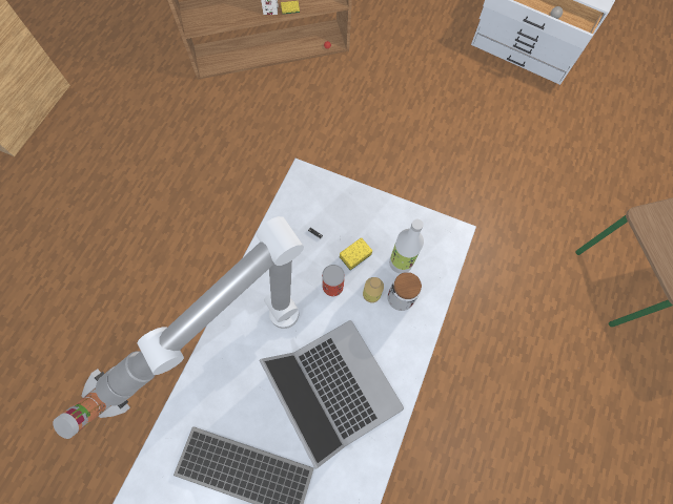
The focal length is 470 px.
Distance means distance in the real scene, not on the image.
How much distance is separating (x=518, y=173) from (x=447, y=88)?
0.659 meters

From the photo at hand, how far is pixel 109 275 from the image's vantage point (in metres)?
2.293

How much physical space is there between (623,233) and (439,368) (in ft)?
3.988

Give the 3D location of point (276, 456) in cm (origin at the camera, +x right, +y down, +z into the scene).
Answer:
(-16.6, 56.1, 128.2)

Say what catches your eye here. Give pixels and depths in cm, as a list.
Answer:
- keyboard (242,470): 126.5 cm
- sponge (355,253): 147.0 cm
- bottle (79,415): 103.4 cm

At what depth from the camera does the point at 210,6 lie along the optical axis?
2500mm

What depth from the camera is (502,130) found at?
8.619 feet

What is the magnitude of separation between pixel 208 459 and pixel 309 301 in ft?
1.709

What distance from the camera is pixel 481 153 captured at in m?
2.572

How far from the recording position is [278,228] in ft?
2.995

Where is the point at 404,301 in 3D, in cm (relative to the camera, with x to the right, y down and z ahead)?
(19.5, 14.3, 134.0)

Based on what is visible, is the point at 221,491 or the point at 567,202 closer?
the point at 221,491

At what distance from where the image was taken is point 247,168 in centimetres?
251.7

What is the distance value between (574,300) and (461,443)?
2.934 ft

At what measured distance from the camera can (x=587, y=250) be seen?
2.378 metres

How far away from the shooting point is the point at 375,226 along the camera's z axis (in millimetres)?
1546

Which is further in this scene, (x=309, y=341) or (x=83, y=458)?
(x=83, y=458)

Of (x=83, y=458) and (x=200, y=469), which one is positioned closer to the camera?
(x=200, y=469)
